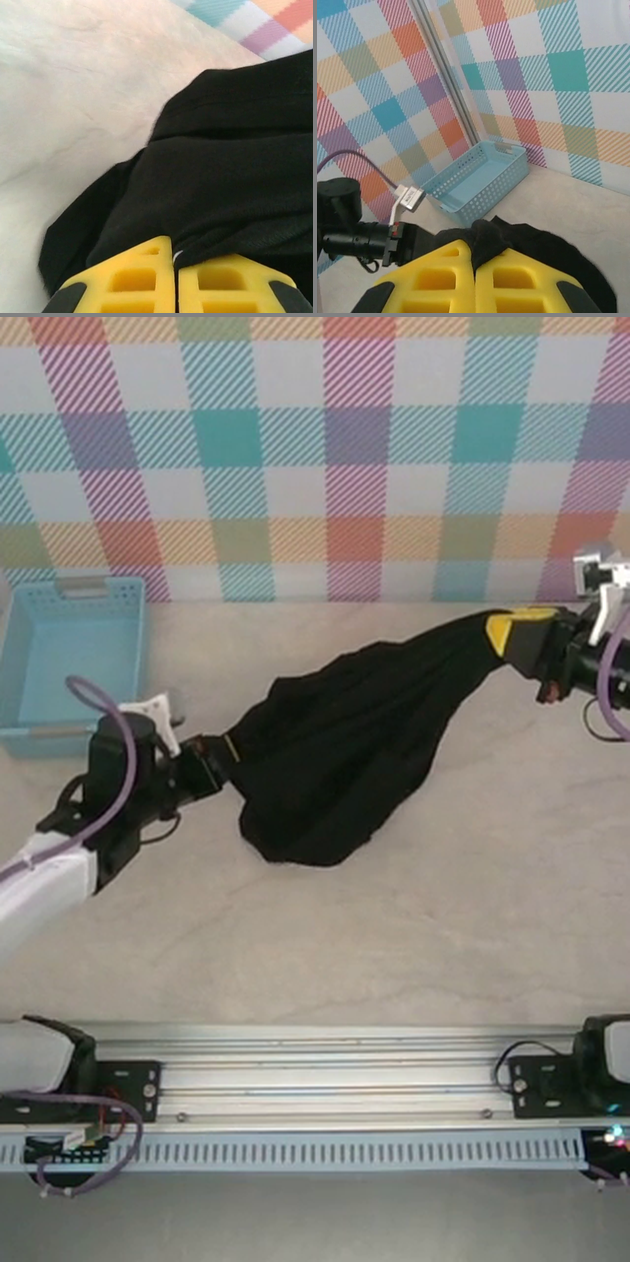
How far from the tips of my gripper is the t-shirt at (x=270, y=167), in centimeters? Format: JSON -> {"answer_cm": 4.1}
